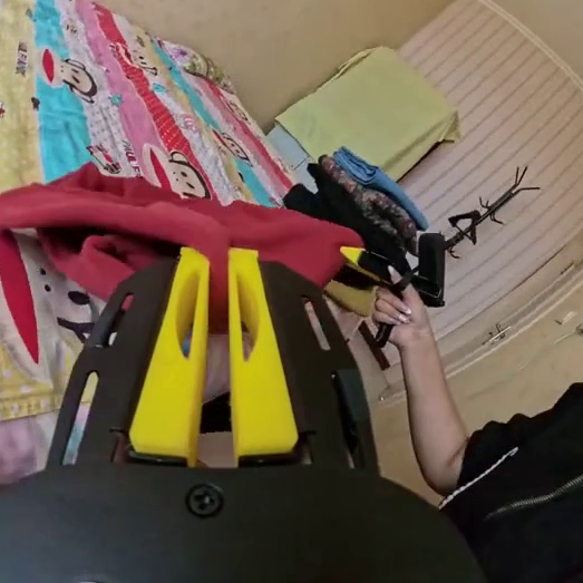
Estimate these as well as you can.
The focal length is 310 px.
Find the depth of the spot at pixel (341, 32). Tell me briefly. About 1.92 m.
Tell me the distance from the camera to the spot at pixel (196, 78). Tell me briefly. Somewhere near 1.32 m.
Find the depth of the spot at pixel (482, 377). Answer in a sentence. The depth is 1.56 m.
